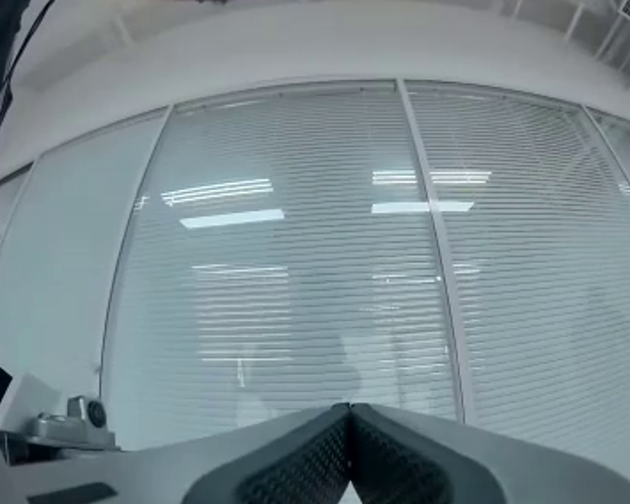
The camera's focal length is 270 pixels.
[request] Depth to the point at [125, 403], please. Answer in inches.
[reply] 26.0
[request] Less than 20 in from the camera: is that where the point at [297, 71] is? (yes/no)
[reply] no
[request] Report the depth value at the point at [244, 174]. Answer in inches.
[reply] 37.0
